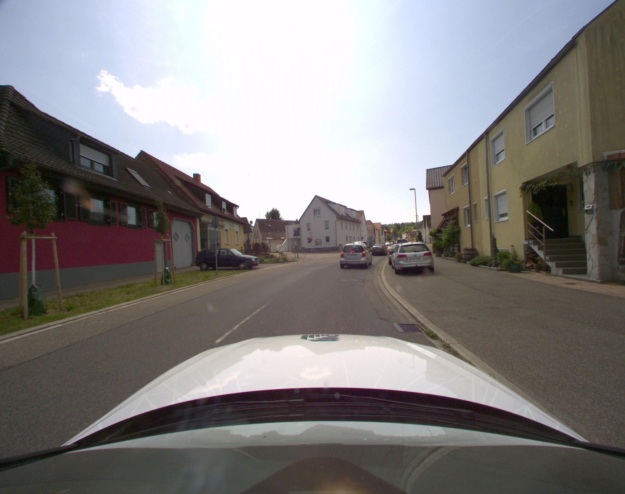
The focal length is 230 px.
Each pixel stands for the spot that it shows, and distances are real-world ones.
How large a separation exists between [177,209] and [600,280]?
67.0 ft

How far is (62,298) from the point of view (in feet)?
23.5

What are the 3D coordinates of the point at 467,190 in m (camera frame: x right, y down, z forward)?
(9.69, -3.51, 15.06)

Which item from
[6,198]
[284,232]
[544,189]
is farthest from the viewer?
[284,232]

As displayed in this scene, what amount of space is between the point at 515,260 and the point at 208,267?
52.4ft

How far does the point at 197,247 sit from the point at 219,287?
1319 cm

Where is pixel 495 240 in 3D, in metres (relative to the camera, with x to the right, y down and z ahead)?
(7.92, -0.23, 10.36)

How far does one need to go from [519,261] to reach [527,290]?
386 cm

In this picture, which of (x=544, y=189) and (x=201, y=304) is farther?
(x=544, y=189)

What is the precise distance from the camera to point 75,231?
9867 millimetres

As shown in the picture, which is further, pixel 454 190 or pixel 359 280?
pixel 454 190

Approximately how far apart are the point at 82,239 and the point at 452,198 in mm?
22315

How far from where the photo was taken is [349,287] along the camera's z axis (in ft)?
27.6

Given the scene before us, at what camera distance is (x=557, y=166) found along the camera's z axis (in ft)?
24.8

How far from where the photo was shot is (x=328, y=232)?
150 ft

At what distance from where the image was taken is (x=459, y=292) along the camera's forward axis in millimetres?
6473

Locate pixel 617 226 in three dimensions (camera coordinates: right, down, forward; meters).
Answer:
(7.81, -0.49, 6.07)

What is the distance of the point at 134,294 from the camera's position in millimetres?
7839

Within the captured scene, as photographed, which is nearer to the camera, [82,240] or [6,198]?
[6,198]

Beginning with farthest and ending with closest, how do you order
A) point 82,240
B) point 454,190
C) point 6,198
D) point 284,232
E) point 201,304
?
point 284,232
point 454,190
point 82,240
point 6,198
point 201,304

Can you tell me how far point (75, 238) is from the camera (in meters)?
9.83

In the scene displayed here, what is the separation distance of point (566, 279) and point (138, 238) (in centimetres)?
1892

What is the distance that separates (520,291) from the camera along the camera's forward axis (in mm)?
5992
